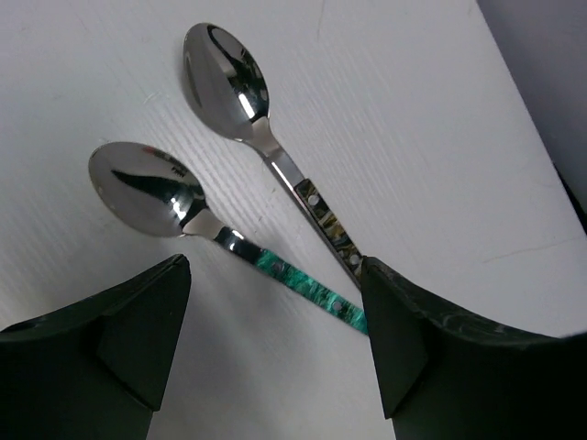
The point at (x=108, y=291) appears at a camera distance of 101 millimetres.
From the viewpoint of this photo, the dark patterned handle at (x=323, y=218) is 219 millimetres away.
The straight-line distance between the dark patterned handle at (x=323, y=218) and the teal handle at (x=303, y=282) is 41 millimetres.
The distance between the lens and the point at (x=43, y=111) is 182 millimetres.
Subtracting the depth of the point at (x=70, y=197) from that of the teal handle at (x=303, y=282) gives 31 millimetres.
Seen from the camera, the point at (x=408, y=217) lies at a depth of 245 millimetres.
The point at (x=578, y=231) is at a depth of 292 millimetres.
